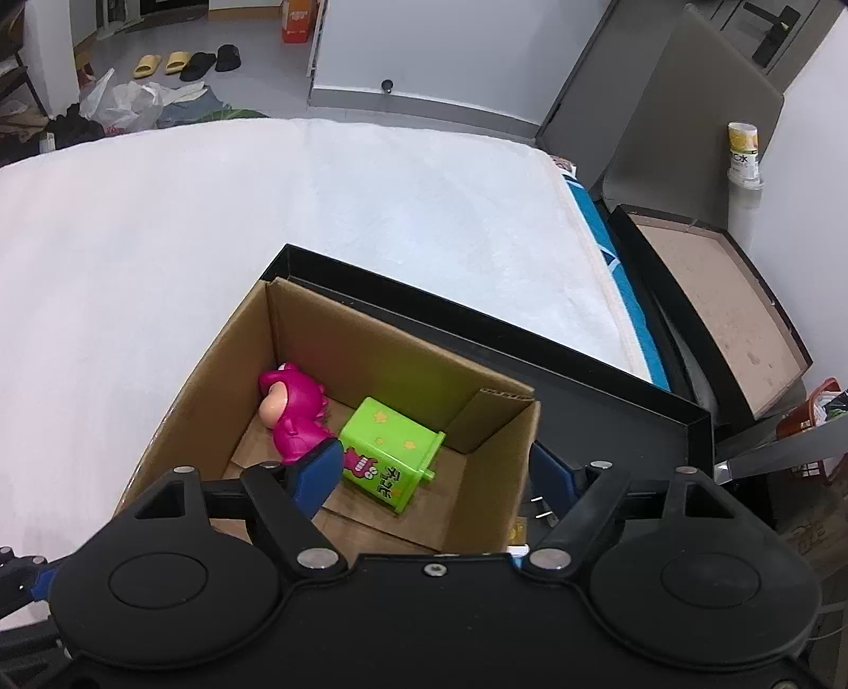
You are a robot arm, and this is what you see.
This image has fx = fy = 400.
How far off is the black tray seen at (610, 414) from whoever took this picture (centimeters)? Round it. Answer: 33 centimeters
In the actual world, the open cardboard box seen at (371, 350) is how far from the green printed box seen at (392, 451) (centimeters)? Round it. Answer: 6 centimeters
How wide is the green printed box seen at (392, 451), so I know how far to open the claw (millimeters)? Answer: 56 millimeters
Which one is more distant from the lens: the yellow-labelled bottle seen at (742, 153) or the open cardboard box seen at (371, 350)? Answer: The yellow-labelled bottle
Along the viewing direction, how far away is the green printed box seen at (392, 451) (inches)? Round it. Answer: 8 inches
